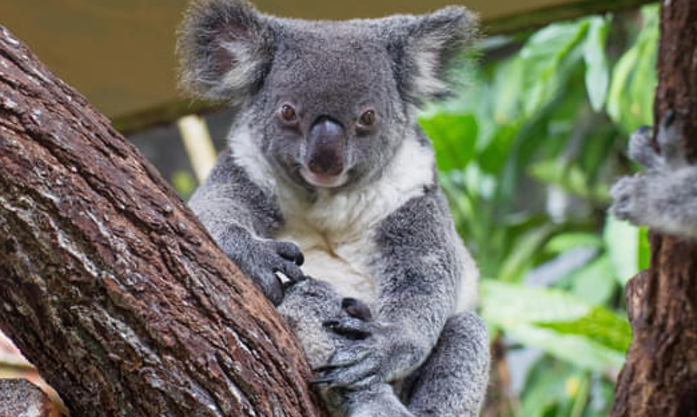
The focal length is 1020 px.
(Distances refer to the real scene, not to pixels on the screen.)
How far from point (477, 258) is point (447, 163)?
79 cm

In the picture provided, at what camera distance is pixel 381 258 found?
3.37 meters

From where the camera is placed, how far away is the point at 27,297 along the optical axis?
7.84 ft

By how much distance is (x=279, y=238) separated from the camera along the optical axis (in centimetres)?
347

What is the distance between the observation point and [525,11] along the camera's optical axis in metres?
5.37

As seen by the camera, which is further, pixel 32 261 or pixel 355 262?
pixel 355 262

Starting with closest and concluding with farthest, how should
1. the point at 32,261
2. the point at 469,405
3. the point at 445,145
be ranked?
the point at 32,261 < the point at 469,405 < the point at 445,145

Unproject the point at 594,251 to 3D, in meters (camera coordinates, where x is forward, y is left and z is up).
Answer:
(7.62, -1.84, -0.32)

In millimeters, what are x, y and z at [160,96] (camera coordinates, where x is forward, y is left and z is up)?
(5781, 1068, 635)

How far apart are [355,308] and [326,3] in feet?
8.43

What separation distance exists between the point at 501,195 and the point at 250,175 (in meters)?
4.00

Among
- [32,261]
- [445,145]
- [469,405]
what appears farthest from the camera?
[445,145]

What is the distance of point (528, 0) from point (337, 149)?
8.24 feet

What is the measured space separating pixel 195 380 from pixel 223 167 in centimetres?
118

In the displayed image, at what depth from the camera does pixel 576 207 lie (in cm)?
880

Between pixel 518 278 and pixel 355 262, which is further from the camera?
pixel 518 278

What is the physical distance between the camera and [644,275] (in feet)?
9.37

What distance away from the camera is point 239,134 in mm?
3459

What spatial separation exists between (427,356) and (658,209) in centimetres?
121

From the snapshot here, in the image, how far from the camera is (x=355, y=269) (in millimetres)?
3417

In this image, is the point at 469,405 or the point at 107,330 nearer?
the point at 107,330

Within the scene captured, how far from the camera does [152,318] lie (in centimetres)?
242

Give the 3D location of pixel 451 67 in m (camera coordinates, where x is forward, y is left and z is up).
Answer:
(3.64, -0.37, 0.50)
